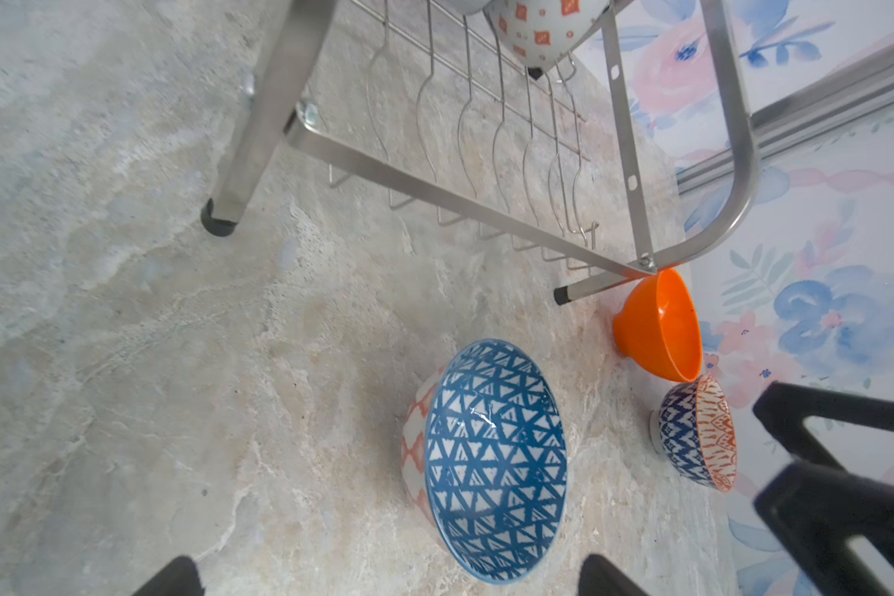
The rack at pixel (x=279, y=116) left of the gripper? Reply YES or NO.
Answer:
YES.
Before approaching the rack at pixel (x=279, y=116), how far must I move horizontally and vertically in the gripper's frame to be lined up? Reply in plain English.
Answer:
To line the gripper up with the rack at pixel (x=279, y=116) in its own frame, it should move 3.6 cm left and 9.3 cm up.
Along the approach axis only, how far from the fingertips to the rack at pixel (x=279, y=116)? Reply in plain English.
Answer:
Along the tool axis, the rack at pixel (x=279, y=116) sits beyond the tool tip by 8.3 cm.
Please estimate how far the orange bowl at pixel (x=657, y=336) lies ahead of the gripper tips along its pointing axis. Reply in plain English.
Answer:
In the pointing direction, the distance still to close between the jaws and the orange bowl at pixel (x=657, y=336) is 27.5 cm.
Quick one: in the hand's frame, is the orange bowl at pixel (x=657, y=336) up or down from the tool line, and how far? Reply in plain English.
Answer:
The up/down move of the end effector in its own frame that lines it up with the orange bowl at pixel (x=657, y=336) is 7.0 cm down.
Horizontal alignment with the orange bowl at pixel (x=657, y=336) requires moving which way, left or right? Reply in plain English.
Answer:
To center on the orange bowl at pixel (x=657, y=336), the arm must translate right.
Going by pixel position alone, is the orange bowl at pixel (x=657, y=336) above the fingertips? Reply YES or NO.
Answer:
YES.
